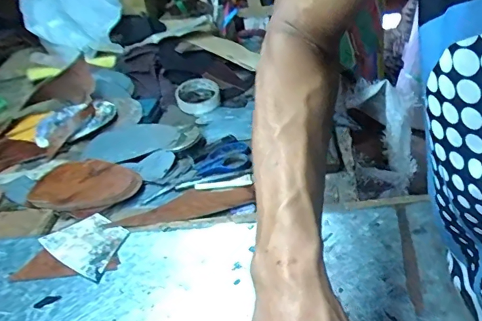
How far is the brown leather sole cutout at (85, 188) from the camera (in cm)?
66.5
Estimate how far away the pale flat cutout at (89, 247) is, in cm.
54.5
